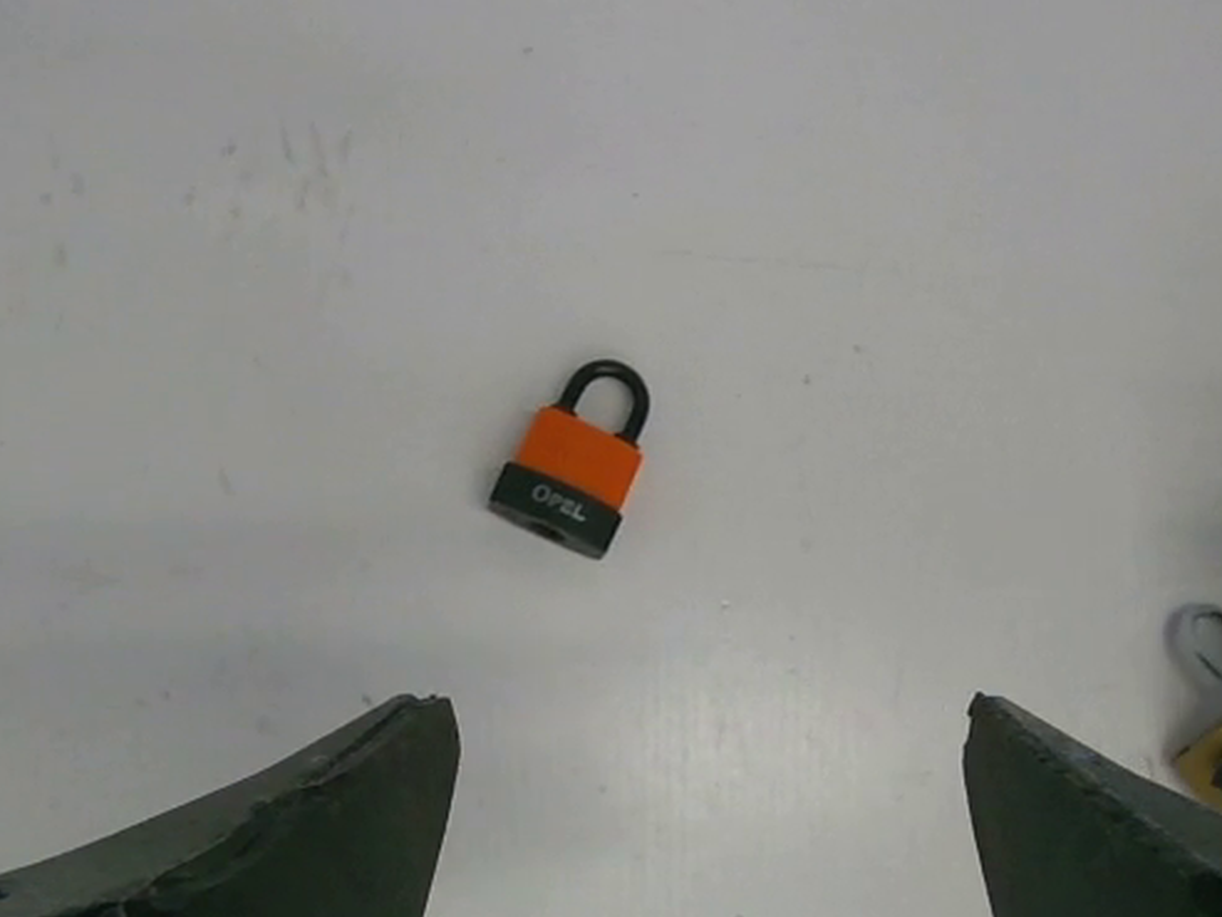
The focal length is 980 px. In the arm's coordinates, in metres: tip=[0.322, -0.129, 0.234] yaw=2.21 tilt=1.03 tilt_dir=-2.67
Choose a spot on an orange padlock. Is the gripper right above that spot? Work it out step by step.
Orange padlock: at (563, 489)
Going straight down, the gripper lands at: (556, 722)
Error right in the picture ≈ -0.002 m
Error up in the picture ≈ 0.081 m
Picture right, in the arm's axes = (cos(yaw), sin(yaw)) = (cos(2.21), sin(2.21)) = (-0.597, 0.803)
Picture up, in the arm's axes = (-sin(yaw), cos(yaw)) = (-0.803, -0.597)
Move = error right * picture right + error up * picture up = -0.002 * (-0.597, 0.803) + 0.081 * (-0.803, -0.597) = (-0.064, -0.050) m
Target = tip + move = (0.322, -0.129) + (-0.064, -0.050) = (0.258, -0.179) m
Distance to move = sqrt((-0.064)^2 + (-0.050)^2) = 0.081 m
Lined up (within 0.02 m)? 0.081 >= 0.02, so no
